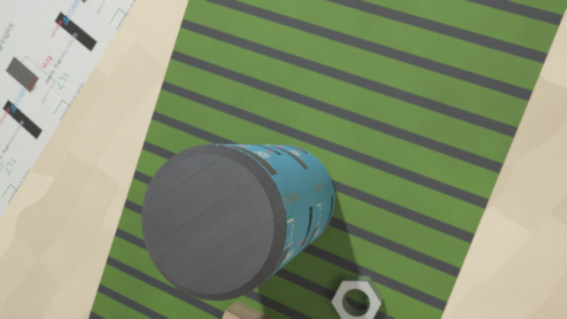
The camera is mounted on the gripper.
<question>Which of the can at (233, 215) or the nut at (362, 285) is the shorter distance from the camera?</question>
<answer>The can is closer to the camera.</answer>
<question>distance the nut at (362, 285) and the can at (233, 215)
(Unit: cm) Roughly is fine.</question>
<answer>approx 13 centimeters</answer>
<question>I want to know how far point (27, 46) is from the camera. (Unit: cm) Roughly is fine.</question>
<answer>The camera is 111 centimeters from point (27, 46).</answer>
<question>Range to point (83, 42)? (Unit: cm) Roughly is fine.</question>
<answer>Estimated at 107 centimeters.</answer>
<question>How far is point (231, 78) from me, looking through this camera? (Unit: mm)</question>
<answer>332 millimeters or so.</answer>
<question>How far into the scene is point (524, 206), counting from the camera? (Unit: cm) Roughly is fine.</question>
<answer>29 centimeters from the camera.</answer>
